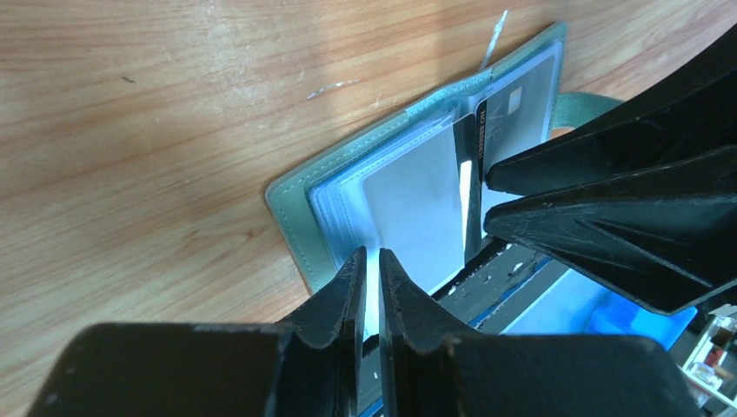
The spot at pixel (58, 229) and the spot at pixel (620, 126): which of them is farther from the lens? -> The spot at pixel (620, 126)
At what distance from the camera does the spot at pixel (347, 233) appear? -> 0.141 m
How far into the scene is the spot at pixel (69, 327), counting from the camera? -> 0.100 m
